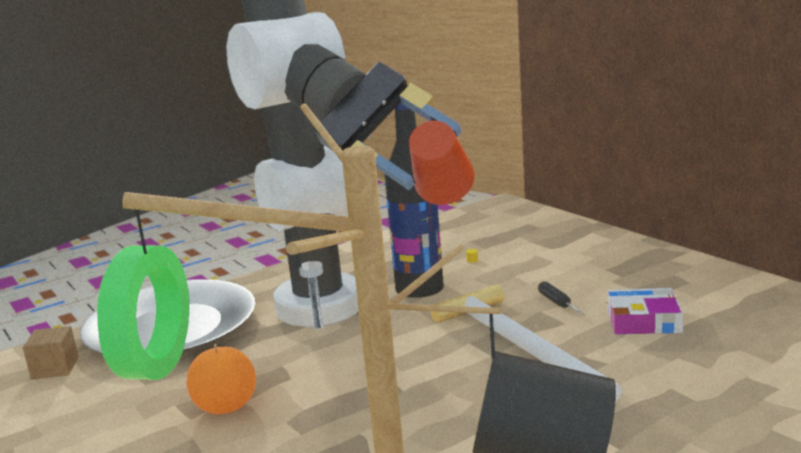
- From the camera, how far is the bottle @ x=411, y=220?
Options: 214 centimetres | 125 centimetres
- 125 centimetres
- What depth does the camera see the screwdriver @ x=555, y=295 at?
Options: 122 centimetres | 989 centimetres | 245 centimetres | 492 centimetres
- 122 centimetres
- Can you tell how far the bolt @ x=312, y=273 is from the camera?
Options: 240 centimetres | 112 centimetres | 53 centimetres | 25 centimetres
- 53 centimetres
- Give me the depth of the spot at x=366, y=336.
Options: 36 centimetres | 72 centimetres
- 72 centimetres
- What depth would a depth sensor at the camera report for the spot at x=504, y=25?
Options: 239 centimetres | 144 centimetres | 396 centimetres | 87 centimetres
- 396 centimetres
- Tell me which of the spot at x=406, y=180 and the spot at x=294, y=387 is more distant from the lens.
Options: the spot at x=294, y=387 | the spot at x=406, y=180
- the spot at x=294, y=387
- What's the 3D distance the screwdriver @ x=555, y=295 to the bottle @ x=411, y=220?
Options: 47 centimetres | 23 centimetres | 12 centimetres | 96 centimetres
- 23 centimetres
